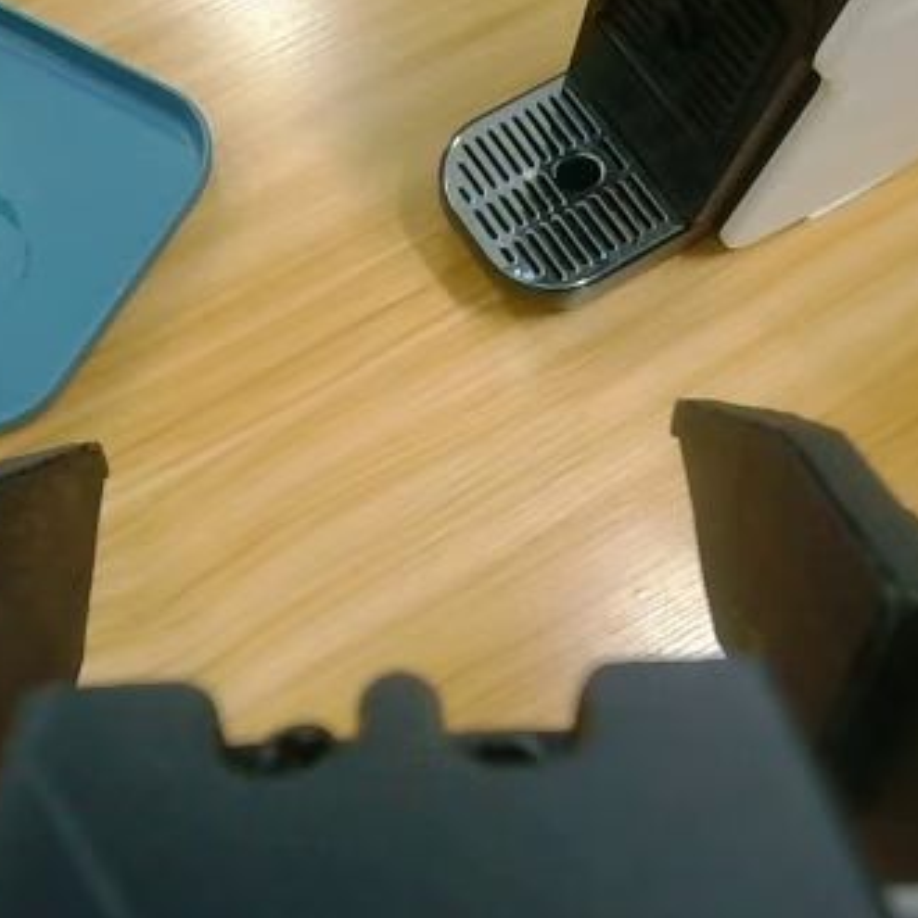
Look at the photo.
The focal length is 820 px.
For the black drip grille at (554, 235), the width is 2.8 in.
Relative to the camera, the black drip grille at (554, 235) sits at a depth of 12.5 in.
